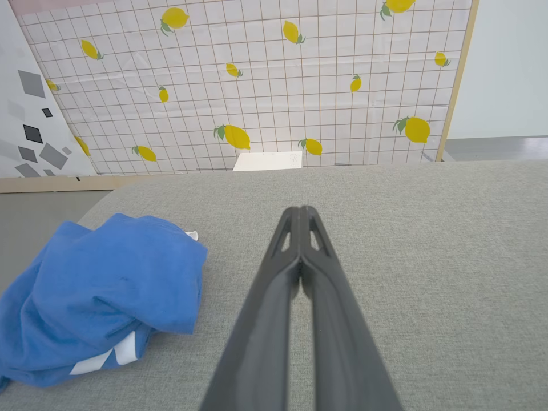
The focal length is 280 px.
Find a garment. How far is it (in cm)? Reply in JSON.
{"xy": [105, 290], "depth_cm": 17.5}
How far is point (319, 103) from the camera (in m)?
0.845
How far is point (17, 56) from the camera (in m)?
0.791
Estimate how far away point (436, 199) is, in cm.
33.9
